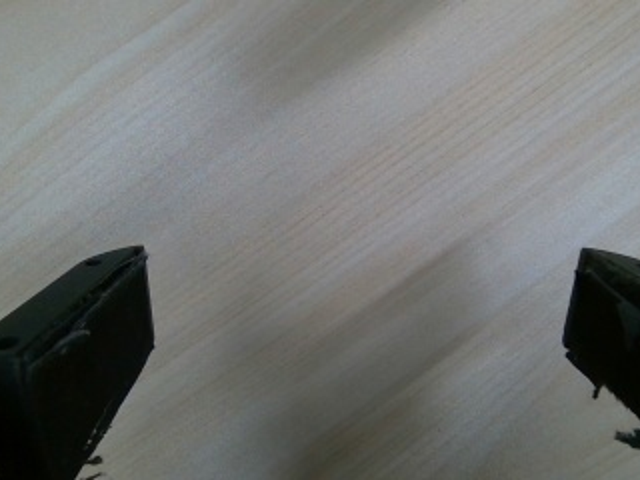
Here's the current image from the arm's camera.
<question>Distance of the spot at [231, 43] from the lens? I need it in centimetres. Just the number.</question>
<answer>12.7</answer>
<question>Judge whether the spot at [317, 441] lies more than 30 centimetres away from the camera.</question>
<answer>no</answer>
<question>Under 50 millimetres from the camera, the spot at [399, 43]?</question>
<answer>no</answer>
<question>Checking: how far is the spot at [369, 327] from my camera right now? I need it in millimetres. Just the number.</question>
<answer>125</answer>
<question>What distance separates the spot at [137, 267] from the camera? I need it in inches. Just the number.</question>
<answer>3.2</answer>
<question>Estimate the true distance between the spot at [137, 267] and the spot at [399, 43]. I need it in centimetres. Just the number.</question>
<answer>9.7</answer>
